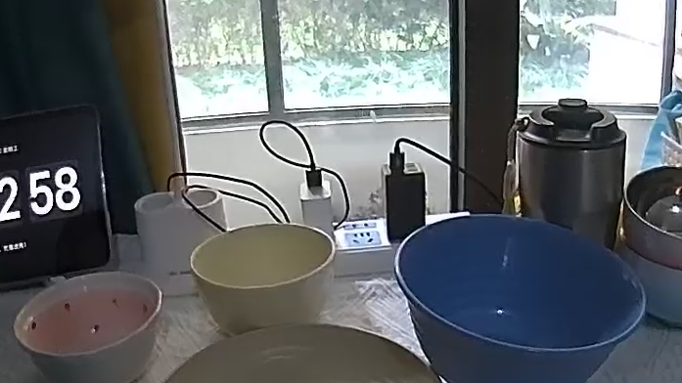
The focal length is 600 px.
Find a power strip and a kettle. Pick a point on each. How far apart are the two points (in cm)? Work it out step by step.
Power strip: at (364, 239), depth ≈ 59.2 cm
Kettle: at (571, 177), depth ≈ 43.8 cm
Gap in the image plane ≈ 16.8 cm
Depth gap = 59.2 - 43.8 = 15.4 cm
Straight-line distance = √(gap in the image plane² + depth gap²) = √(16.8² + 15.4²) = 22.8 cm
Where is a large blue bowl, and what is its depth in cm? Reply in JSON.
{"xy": [521, 308], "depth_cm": 45.4}
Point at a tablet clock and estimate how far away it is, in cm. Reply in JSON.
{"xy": [3, 199], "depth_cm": 53.4}
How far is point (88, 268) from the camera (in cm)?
55.9
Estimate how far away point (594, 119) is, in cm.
45.4
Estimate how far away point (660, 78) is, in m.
2.18
